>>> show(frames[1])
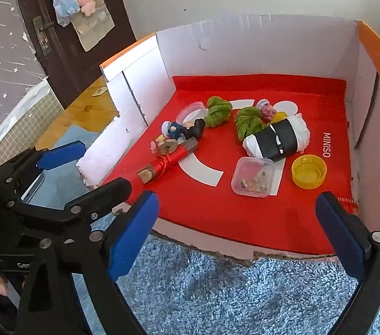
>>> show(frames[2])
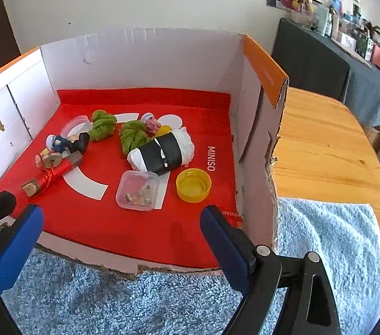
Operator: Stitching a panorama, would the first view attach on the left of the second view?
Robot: yes
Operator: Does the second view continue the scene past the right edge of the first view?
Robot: yes
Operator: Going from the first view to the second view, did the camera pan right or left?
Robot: right
